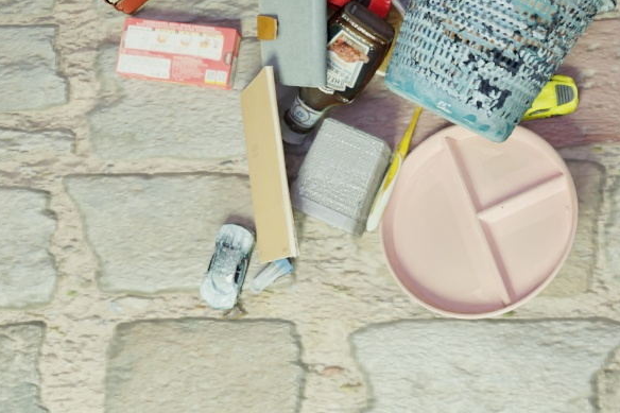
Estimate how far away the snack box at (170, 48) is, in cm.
123.2
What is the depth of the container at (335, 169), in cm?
113.1
